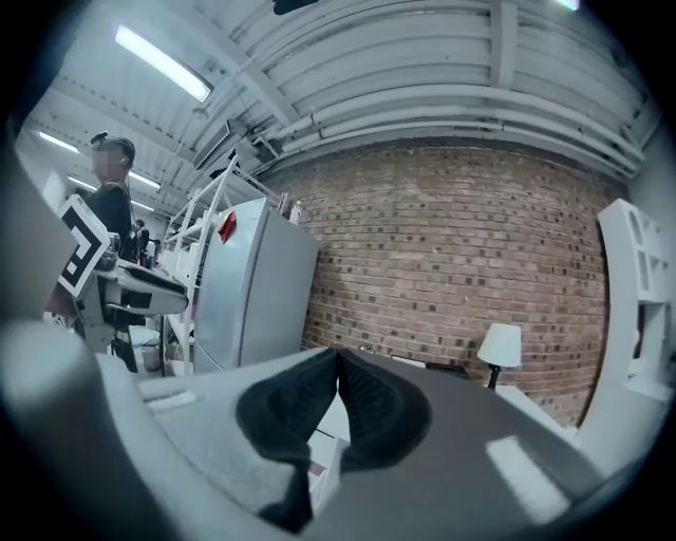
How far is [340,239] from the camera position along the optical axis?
1176 mm

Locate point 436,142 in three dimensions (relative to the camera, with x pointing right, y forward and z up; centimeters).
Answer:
(80.4, 100.5, 105.3)

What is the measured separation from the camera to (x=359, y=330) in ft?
3.21

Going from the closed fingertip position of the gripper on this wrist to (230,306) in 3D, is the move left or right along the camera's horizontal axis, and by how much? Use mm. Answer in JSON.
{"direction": "left", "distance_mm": 485}

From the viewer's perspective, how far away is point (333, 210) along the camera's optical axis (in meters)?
1.27

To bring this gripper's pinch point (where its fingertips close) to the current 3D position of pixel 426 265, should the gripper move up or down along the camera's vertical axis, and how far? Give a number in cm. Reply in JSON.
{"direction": "up", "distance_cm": 7.1}

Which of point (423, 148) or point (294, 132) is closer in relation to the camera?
point (423, 148)

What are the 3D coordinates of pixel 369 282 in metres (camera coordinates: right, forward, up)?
(0.188, 1.019, -0.089)

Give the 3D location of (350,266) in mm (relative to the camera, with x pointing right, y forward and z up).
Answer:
(70, 1097, 14)

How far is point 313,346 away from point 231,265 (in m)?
0.77

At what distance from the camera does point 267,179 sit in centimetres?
185.4

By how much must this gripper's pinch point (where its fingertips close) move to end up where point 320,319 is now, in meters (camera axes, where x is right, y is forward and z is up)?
(-0.130, 1.001, -0.309)

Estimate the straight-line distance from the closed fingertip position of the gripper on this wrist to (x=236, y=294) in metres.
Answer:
0.70

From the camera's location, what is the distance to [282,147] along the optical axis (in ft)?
4.59

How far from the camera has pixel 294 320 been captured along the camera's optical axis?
38.51 inches

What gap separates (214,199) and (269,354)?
107.0cm

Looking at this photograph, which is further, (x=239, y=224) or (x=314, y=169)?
(x=314, y=169)

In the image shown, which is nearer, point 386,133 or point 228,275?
point 228,275

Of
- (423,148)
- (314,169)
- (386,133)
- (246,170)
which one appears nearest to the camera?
(423,148)

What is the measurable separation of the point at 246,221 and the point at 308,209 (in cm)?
76.7

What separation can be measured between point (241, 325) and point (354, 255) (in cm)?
80.0

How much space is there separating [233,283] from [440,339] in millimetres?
1106

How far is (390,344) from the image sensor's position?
0.88 meters

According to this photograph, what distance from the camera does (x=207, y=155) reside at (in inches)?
59.80

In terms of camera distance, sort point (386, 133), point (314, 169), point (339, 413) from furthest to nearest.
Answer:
point (314, 169) > point (386, 133) > point (339, 413)

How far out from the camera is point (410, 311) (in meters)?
0.88

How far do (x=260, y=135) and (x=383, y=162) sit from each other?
1.36 m
